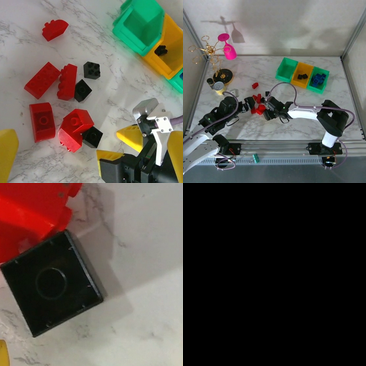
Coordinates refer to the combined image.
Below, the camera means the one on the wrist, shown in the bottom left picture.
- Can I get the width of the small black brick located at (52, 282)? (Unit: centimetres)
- 3.0 cm, roughly.
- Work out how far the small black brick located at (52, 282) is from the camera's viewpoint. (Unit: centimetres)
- Its depth is about 10.1 cm.
